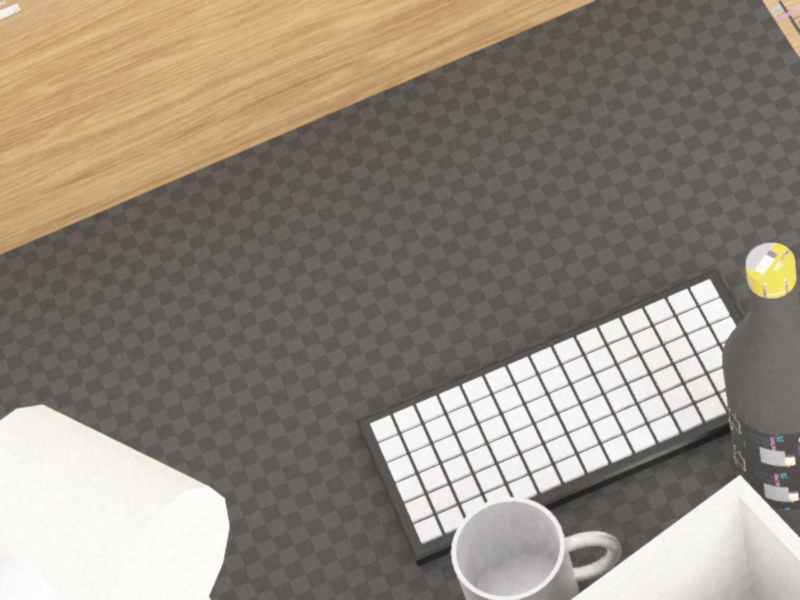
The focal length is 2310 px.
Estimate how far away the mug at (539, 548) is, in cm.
162.2
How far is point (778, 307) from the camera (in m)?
1.45
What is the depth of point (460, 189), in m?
1.88
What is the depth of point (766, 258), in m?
1.43
